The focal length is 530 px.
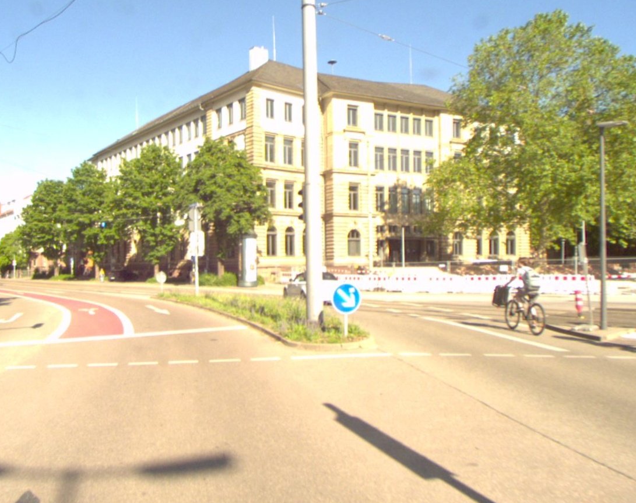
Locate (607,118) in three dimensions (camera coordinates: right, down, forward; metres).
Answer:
(19.61, -9.25, 42.89)

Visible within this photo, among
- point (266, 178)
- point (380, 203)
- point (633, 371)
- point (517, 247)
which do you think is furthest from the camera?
point (517, 247)

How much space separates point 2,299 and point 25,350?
23.1 meters

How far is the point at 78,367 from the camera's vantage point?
350 inches

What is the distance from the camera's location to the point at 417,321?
54.9 ft

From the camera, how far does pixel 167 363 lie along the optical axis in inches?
361

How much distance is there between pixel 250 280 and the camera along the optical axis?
142 ft

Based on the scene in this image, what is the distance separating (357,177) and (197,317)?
4240cm

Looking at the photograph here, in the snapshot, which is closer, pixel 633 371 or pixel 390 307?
pixel 633 371

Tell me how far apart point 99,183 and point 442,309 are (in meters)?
57.0

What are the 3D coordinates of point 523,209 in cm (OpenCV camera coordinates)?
(1517, -312, 4531)

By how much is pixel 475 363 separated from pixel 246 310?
29.4 ft

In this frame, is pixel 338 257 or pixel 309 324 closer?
pixel 309 324

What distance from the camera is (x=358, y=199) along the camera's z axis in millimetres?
58442

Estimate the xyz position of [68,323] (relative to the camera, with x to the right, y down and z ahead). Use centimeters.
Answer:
(-831, 238, 1622)

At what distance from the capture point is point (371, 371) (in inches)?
334

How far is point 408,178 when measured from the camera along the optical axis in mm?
62770

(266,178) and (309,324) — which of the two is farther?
(266,178)

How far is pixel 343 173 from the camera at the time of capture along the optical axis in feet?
187

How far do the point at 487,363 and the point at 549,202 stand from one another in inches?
1625

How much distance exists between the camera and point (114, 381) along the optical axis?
7688 millimetres

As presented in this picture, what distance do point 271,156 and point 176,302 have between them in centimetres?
4053

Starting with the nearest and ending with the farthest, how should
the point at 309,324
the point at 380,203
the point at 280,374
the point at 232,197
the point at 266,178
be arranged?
the point at 280,374 < the point at 309,324 < the point at 232,197 < the point at 266,178 < the point at 380,203
